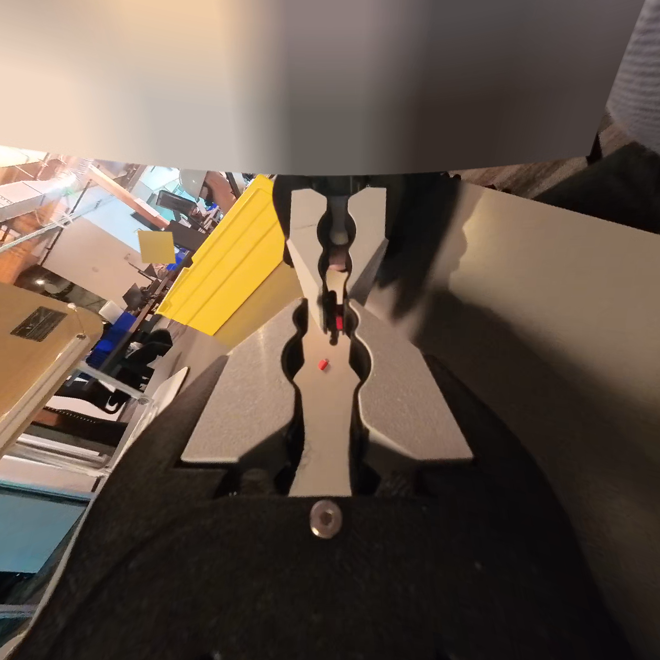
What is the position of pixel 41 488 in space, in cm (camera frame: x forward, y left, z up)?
(294.9, 307.0, -168.6)

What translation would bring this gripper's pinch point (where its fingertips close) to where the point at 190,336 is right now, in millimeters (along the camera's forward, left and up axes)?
(538, 349, -32)

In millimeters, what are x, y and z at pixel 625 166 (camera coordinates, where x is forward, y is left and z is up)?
(270, -288, 159)

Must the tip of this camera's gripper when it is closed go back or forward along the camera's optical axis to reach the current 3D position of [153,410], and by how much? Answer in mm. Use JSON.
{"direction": "forward", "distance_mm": 356}

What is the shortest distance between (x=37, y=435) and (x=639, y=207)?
3.39m

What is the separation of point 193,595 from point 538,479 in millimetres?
69

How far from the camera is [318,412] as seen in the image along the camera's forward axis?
0.20 metres

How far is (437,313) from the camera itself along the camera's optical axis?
6.99 inches

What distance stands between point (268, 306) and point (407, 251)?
234 mm

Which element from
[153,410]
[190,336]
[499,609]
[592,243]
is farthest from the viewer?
[190,336]

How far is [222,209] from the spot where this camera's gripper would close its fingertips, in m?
1.93

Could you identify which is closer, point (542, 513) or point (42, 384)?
point (542, 513)

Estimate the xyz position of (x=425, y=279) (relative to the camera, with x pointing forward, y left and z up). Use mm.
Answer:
(204, -70, 37)

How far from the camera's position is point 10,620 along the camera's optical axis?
2862mm

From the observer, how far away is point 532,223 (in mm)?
164

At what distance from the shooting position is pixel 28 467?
296.9 centimetres

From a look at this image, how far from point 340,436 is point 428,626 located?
0.14 meters

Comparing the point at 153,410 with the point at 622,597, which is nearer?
the point at 622,597

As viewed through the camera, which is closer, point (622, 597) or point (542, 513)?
point (542, 513)

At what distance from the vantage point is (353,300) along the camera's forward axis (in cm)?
13.0

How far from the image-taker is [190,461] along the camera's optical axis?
6.3 cm

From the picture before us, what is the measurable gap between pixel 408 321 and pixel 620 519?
130 mm

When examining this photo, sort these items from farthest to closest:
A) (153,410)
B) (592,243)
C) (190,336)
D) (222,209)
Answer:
(222,209)
(190,336)
(153,410)
(592,243)

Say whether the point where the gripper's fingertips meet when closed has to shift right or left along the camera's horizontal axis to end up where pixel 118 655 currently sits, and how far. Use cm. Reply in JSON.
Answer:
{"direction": "left", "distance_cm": 2.8}

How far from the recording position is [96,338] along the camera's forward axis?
1.639 feet

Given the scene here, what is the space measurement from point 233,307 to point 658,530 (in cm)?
52.0

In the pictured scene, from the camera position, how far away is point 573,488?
9.4cm
